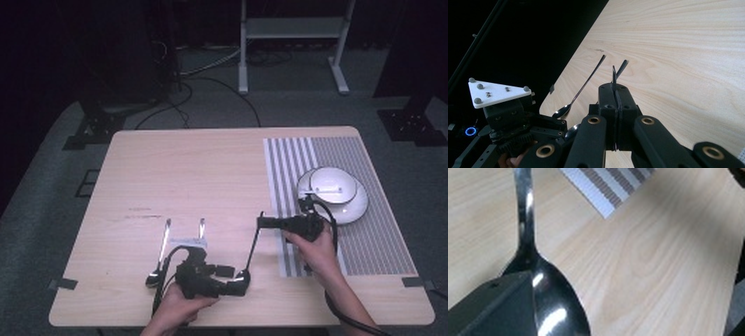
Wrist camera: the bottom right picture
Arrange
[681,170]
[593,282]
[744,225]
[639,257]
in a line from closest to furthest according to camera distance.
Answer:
[593,282]
[639,257]
[681,170]
[744,225]

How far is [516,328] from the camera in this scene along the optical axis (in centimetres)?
8.0

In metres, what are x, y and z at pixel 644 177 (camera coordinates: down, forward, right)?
(-0.052, 0.256, 0.033)

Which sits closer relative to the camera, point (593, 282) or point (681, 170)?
point (593, 282)

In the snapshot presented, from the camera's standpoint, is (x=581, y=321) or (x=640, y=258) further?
(x=640, y=258)

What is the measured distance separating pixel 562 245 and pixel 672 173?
6.13 inches

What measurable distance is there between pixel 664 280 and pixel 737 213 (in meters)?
0.18

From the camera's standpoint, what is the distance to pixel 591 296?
16.6 cm

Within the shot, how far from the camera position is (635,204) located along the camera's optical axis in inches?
9.08

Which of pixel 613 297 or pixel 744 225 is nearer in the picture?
pixel 613 297

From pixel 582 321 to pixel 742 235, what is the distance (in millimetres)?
230

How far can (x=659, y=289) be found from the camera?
0.20 m

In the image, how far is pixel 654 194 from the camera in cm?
25.3

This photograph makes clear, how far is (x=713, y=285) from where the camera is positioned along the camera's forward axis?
0.24 metres

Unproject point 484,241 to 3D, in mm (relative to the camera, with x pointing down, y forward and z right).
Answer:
(-4, 147, -41)

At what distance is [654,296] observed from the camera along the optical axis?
0.19m

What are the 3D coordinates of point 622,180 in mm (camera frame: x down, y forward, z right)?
(-45, 234, 17)

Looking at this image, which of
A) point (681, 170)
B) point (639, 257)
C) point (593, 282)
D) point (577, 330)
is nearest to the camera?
point (577, 330)

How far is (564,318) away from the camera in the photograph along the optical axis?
13.2 cm

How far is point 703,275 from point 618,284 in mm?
83

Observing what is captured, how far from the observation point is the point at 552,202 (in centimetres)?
18.2

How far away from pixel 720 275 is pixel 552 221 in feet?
0.45

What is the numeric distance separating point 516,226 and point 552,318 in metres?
0.05
